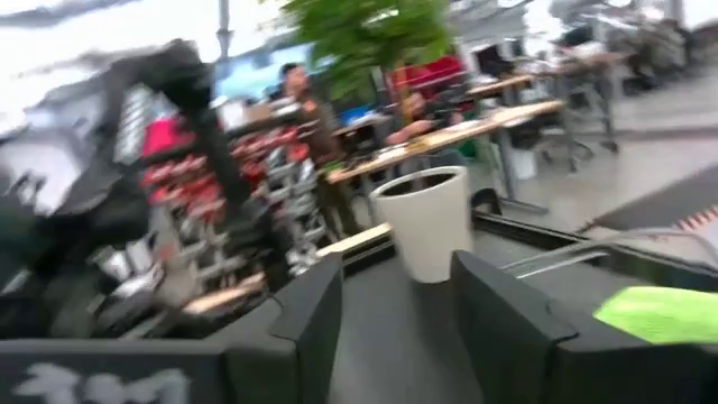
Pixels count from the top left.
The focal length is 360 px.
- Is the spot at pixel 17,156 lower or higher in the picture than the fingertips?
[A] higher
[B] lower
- A
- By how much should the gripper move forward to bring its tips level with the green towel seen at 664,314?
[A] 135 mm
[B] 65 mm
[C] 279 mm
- B
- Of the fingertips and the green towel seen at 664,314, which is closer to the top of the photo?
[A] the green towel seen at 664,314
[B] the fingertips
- B
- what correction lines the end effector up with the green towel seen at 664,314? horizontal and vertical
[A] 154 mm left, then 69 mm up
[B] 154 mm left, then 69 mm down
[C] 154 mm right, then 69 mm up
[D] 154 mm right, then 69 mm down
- D
